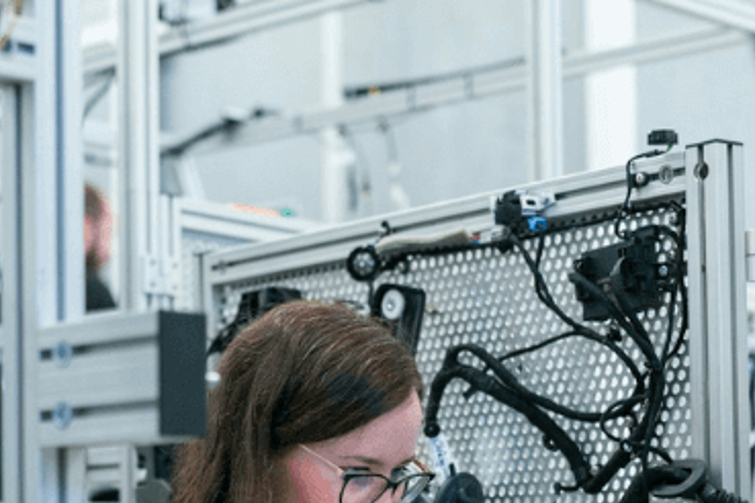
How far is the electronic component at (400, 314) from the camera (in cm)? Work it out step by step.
Edge pixels: (413, 286), (413, 353)
Real size ≈ 7.2 cm
Apparent size = 353 - 286 = 67 px
Focal length ≈ 1740 px
Distance from the camera = focal length · real size / apparent size = 1740 · 7.2 / 67 = 187.0 cm
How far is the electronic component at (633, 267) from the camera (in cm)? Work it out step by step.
Edge pixels: (570, 281), (682, 242)
Real size ≈ 10.8 cm
Apparent size = √((682 - 570)² + (281 - 242)²) = 119 px
Distance from the camera = focal length · real size / apparent size = 1740 · 10.8 / 119 = 157.9 cm
